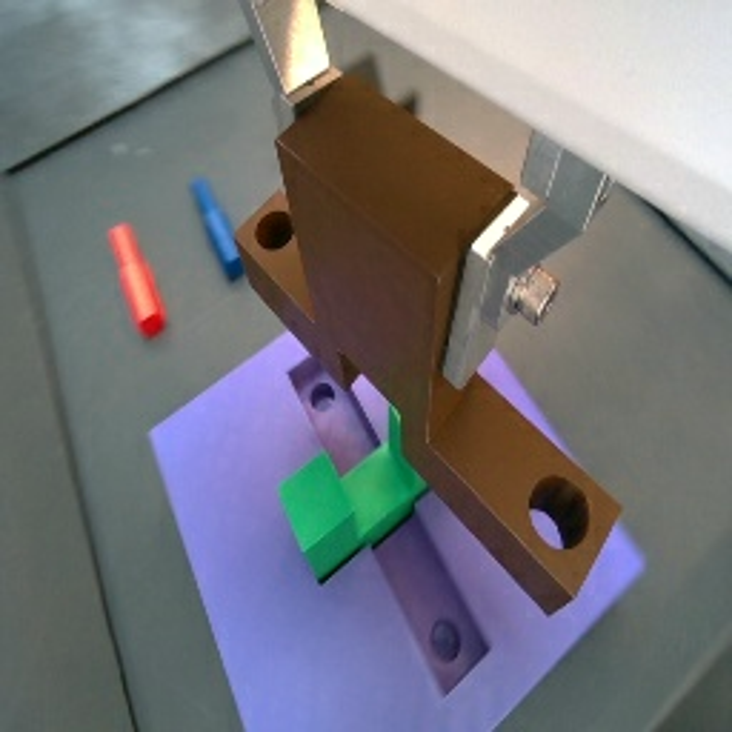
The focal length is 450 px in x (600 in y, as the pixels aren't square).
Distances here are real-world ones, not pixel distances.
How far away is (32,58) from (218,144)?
0.689 ft

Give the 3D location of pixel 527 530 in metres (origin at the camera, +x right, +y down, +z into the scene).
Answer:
(0.062, 0.044, 0.164)

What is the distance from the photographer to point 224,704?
29.5 centimetres

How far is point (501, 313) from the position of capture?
0.12m

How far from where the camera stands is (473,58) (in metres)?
0.07

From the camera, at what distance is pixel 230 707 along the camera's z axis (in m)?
0.29

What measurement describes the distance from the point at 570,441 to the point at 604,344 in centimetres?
7.8

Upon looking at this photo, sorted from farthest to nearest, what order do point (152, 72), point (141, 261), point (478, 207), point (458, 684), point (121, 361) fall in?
point (152, 72)
point (141, 261)
point (121, 361)
point (458, 684)
point (478, 207)

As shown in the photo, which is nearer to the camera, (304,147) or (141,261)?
(304,147)

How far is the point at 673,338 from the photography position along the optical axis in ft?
1.23

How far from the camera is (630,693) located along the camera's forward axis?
0.28 meters

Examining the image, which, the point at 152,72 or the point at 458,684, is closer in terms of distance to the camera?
the point at 458,684

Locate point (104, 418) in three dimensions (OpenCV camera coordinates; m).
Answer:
(-0.215, 0.032, 0.378)

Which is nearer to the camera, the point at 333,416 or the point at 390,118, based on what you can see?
the point at 390,118

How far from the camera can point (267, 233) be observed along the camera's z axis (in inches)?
9.54

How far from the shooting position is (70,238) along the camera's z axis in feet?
1.50

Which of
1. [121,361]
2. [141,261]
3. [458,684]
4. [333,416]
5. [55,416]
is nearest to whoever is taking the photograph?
[458,684]

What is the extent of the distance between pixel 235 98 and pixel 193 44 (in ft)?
0.26

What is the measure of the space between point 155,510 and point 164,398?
0.07 metres

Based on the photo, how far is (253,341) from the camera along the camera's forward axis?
398 mm

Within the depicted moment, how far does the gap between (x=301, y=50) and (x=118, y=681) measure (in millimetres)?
312

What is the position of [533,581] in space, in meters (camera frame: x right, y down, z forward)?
(0.068, 0.062, 0.172)

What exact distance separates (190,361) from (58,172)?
0.27 meters
